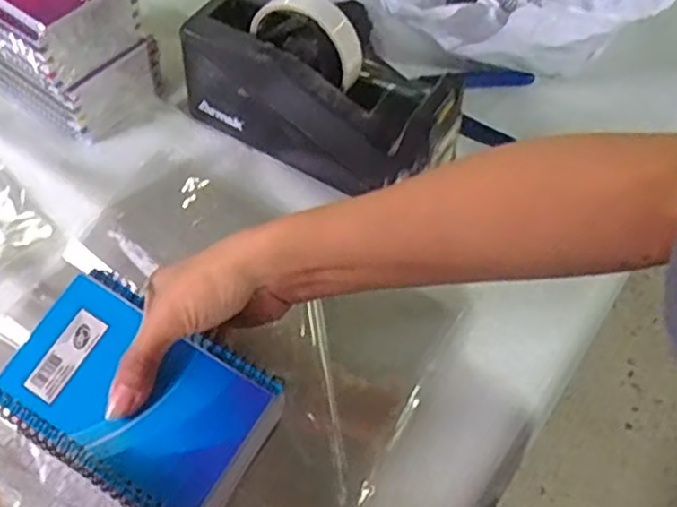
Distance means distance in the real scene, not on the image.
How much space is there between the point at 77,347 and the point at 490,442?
0.802ft

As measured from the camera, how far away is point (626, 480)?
1252 millimetres

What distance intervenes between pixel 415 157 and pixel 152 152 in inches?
7.93

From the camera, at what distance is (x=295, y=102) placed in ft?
1.56

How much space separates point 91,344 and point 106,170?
18.7 cm

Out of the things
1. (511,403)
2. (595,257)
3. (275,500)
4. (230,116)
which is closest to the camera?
(595,257)

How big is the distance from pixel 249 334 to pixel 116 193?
15.5cm

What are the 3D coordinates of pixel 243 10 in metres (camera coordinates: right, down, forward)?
(-0.071, -0.181, 0.505)

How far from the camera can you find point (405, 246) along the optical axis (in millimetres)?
337

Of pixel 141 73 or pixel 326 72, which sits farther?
pixel 141 73

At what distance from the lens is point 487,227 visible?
1.058 ft

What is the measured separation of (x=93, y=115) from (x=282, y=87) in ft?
0.50

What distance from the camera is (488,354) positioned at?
45.2cm

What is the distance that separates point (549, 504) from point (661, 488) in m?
0.20

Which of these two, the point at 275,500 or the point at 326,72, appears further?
the point at 326,72

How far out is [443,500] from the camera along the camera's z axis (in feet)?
1.29

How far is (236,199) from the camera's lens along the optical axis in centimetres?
50.4

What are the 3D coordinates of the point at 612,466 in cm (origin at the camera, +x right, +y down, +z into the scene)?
(47.4, 37.2, 126.9)

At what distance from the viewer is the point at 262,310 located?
1.240 ft

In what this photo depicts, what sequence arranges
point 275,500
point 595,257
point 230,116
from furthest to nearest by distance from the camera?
point 230,116, point 275,500, point 595,257

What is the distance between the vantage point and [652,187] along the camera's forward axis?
0.31 m

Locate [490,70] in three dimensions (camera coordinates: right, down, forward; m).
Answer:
(0.122, -0.150, 0.580)

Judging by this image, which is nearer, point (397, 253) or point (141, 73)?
point (397, 253)
